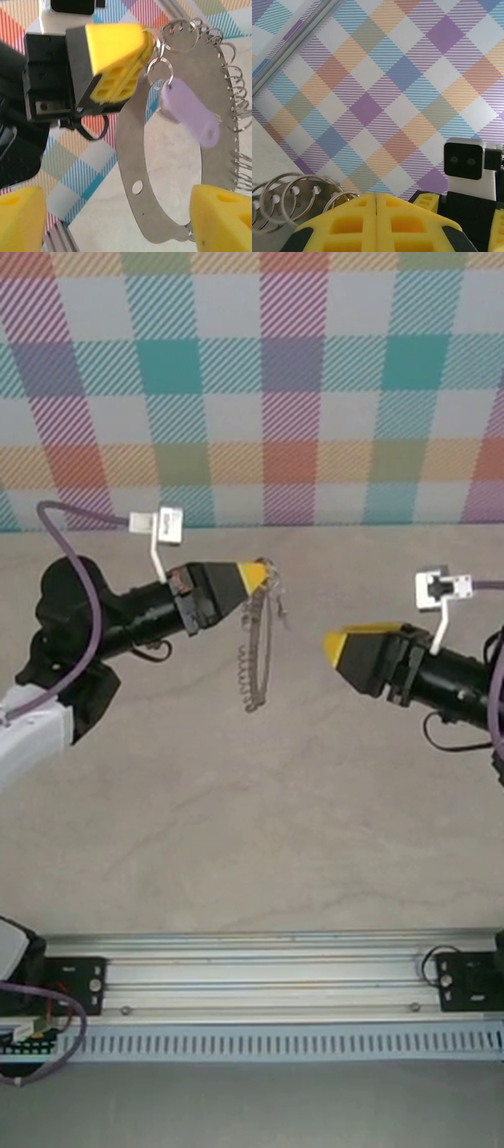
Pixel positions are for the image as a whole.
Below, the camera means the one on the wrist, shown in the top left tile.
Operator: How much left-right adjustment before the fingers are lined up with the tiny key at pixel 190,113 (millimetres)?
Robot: Around 43 mm right.
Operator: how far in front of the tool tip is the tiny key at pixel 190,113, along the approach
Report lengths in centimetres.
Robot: Something like 7.0 cm.
